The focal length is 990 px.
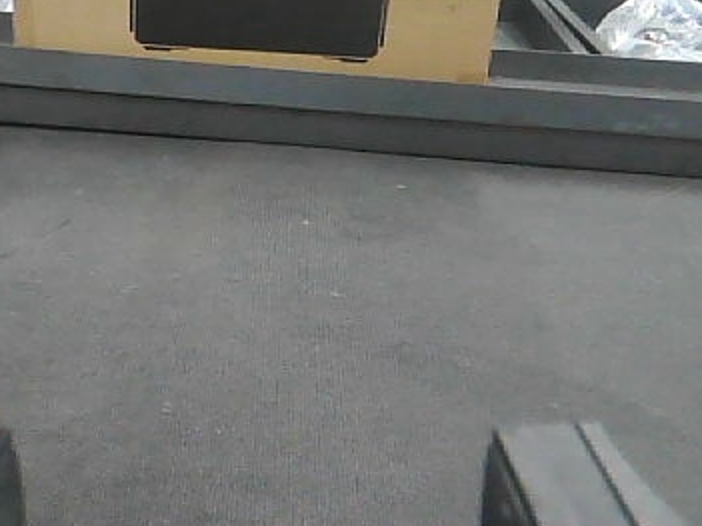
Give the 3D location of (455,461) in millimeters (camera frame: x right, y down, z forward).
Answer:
(56, 108, 559)

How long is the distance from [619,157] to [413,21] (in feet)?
0.777

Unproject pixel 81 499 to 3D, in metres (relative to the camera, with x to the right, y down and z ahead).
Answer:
(-0.135, 0.119, 0.495)

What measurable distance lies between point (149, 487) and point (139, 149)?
464mm

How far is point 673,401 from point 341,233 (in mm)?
277

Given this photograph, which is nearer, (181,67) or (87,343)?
(87,343)

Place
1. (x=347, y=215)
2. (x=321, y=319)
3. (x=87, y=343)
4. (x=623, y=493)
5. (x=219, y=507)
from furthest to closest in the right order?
(x=347, y=215)
(x=321, y=319)
(x=87, y=343)
(x=219, y=507)
(x=623, y=493)

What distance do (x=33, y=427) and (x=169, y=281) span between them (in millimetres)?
183

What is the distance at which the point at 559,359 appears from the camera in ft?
2.187

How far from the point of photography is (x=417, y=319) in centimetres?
69.0

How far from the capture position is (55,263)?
2.310 feet

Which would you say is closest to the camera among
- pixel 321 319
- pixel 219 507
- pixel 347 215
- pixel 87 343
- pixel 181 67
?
pixel 219 507

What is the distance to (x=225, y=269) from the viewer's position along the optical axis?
0.721 m

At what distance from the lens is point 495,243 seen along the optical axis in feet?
2.655

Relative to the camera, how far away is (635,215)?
89.0 centimetres

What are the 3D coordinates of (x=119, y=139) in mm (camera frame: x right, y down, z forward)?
(-221, -118, 925)

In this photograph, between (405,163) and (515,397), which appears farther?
(405,163)

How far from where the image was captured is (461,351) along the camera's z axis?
0.662 metres

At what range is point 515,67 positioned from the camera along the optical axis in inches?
48.81

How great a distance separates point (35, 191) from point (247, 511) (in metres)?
0.413

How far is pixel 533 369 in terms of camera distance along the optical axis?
2.141 feet

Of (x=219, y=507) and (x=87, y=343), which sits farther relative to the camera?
(x=87, y=343)

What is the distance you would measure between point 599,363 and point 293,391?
0.681 ft
